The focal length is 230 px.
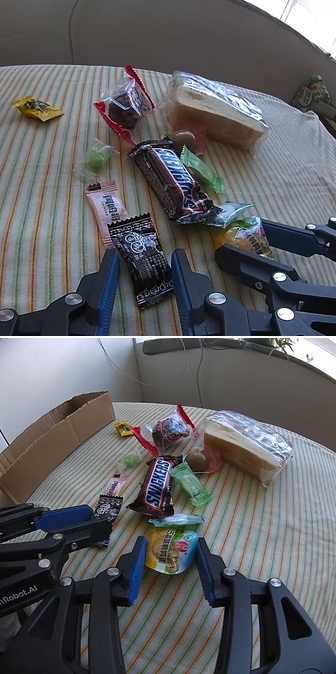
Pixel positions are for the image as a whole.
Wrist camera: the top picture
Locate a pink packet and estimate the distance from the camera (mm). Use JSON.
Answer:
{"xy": [107, 207], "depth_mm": 141}

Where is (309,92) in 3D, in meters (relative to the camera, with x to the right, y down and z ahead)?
(0.598, -0.333, 0.796)

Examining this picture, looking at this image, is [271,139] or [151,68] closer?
[271,139]

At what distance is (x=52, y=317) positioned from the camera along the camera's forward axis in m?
0.055

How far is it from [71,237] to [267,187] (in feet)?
0.601

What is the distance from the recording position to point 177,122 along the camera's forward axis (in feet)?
0.744

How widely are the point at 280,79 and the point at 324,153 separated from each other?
0.593 m

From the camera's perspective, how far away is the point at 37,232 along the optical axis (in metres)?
0.115

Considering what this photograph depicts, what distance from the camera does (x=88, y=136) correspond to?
0.189 meters

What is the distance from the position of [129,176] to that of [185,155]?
0.048 metres

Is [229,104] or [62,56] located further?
[62,56]

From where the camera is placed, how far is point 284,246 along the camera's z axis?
0.471ft

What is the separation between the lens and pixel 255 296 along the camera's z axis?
12.9cm

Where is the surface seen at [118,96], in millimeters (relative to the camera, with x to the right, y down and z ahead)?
(-40, -61, 183)

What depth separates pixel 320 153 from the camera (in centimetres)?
33.2

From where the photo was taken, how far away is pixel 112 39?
0.558 metres

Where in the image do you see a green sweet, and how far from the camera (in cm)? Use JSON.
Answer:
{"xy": [97, 158], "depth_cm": 15.9}

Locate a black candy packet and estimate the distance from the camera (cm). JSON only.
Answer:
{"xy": [144, 259], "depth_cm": 11.6}

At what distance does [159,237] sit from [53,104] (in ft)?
0.558

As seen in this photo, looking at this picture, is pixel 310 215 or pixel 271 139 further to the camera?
pixel 271 139

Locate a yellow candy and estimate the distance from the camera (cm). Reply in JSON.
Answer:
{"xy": [36, 108], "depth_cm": 18.2}
